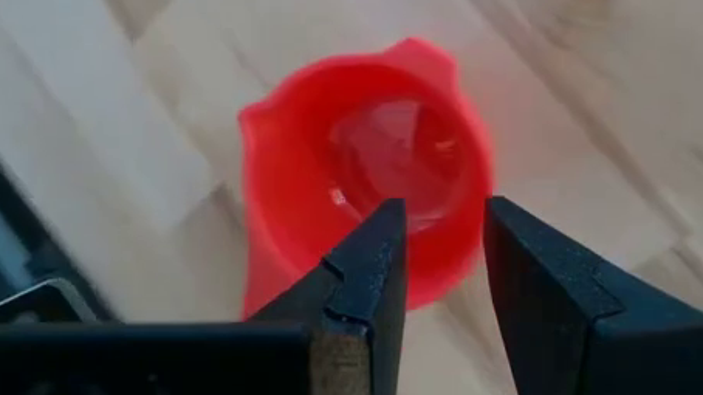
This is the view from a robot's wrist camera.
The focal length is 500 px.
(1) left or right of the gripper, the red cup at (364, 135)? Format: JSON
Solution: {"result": "left"}
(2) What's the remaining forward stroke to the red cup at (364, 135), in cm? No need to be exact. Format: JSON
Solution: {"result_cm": 7}
